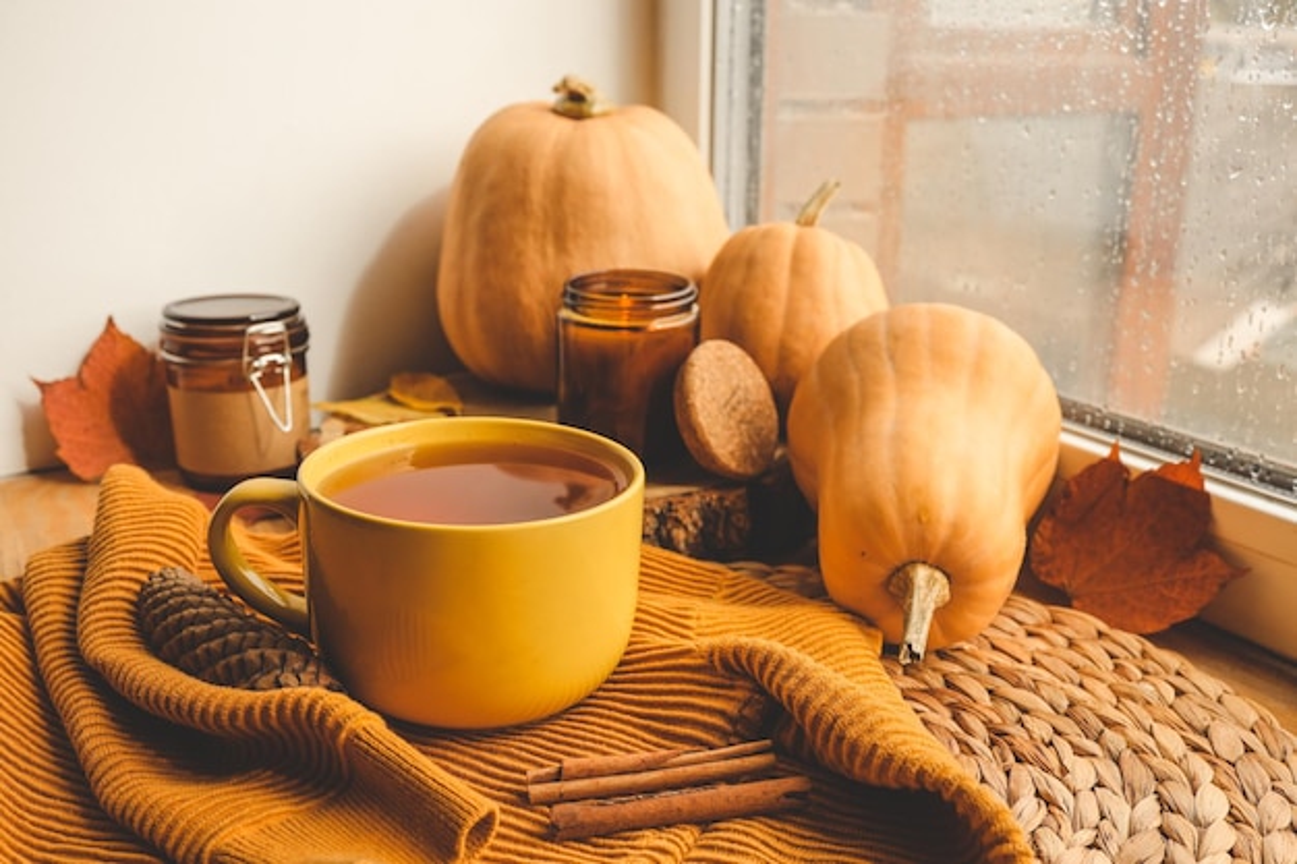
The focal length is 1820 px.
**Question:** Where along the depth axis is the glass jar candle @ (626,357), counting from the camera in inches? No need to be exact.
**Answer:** about 32 inches

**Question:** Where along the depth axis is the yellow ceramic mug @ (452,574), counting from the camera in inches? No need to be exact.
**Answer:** about 23 inches

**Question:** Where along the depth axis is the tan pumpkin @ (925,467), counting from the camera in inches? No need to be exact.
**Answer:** about 27 inches

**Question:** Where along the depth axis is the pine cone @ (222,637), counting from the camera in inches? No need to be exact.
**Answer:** about 25 inches

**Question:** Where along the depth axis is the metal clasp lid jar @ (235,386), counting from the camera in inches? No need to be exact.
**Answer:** about 33 inches

